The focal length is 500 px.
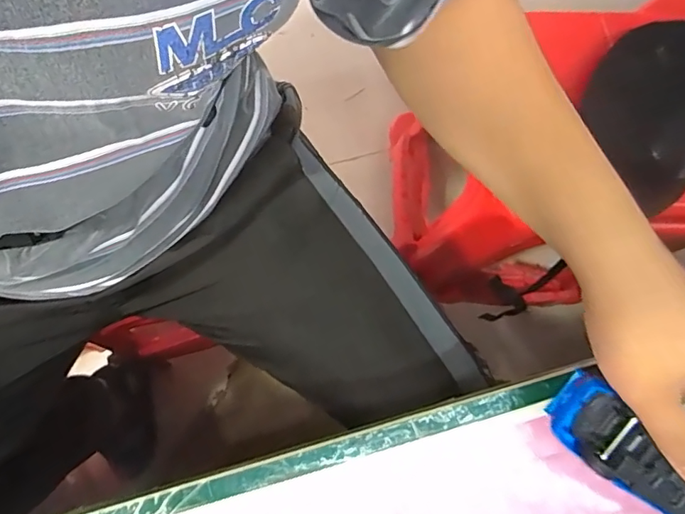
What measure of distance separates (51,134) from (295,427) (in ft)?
3.262

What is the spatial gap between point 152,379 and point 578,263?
87.4 centimetres

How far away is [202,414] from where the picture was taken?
3.542ft

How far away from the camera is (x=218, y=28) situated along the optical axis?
221 mm

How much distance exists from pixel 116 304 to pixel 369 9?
0.337 metres

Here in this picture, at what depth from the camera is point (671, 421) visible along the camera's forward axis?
30.9 cm

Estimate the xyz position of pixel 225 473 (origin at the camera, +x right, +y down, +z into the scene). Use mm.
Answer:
(-83, 147, 352)

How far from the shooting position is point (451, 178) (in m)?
1.142

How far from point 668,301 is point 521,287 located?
718mm

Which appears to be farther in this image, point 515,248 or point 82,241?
point 515,248

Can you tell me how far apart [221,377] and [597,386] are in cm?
84.5

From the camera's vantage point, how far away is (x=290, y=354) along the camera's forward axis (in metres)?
0.486

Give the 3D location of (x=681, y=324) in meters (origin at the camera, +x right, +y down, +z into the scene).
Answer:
(0.178, 0.034, 0.297)

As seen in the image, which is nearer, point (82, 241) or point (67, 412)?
point (82, 241)

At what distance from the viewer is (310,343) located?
0.482 meters

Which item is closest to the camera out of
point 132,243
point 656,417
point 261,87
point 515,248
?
point 656,417

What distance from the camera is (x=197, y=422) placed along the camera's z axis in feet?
3.556

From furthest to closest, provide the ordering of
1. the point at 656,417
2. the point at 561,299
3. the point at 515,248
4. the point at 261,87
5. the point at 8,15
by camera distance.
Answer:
the point at 561,299
the point at 515,248
the point at 261,87
the point at 656,417
the point at 8,15

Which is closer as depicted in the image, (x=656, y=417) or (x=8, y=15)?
(x=8, y=15)

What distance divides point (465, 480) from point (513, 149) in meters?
0.226

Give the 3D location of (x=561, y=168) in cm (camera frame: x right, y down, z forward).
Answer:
(13.1, -5.6, 31.9)

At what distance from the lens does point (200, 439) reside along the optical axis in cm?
110.0

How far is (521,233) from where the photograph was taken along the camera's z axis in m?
0.672
